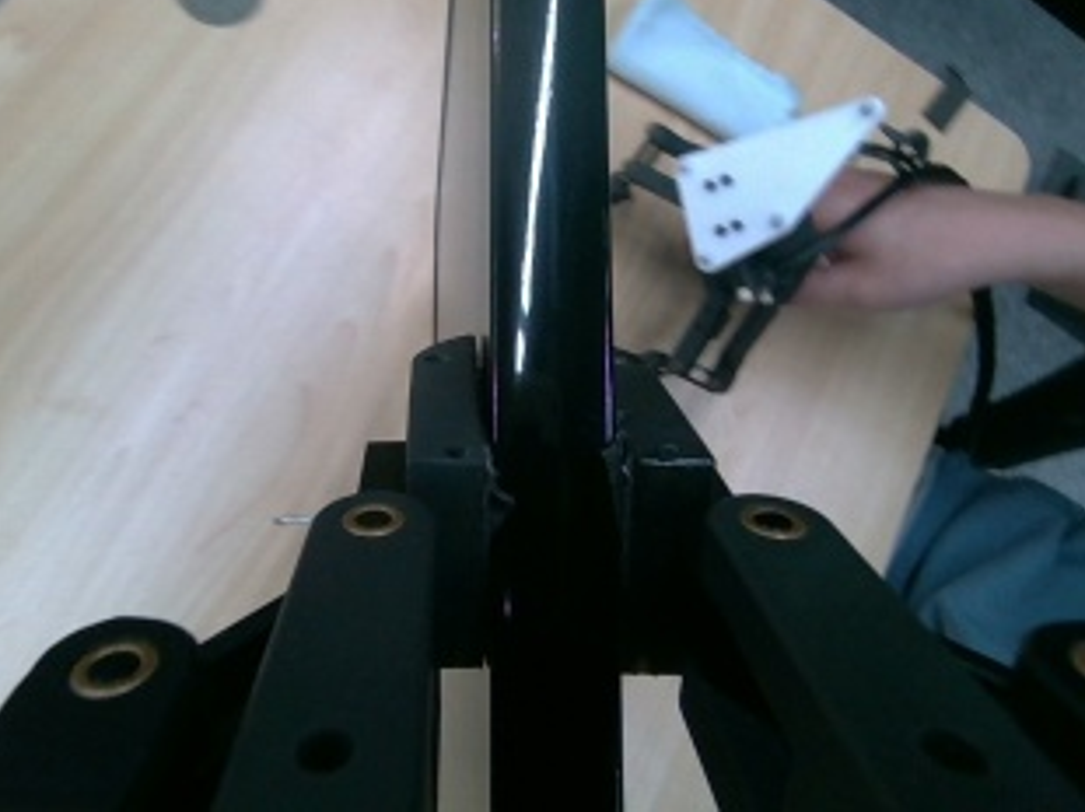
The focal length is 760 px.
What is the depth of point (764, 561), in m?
0.068
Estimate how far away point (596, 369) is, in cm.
8.8
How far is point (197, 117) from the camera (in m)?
0.416
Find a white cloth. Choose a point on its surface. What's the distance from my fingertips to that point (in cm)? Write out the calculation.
Where the fingertips would meet: pixel (516, 405), depth ≈ 11.2 cm
White cloth: pixel (677, 61), depth ≈ 47.2 cm
Forward = object depth - fingertip depth = 47.2 - 11.2 = 36.0 cm
Right of the fingertips ≈ 13.3 cm
Down from the fingertips ≈ -20.8 cm
Straight-line distance = √(forward² + right² + down²) = √(36.0² + 13.3² + (-20.8)²) = 43.7 cm
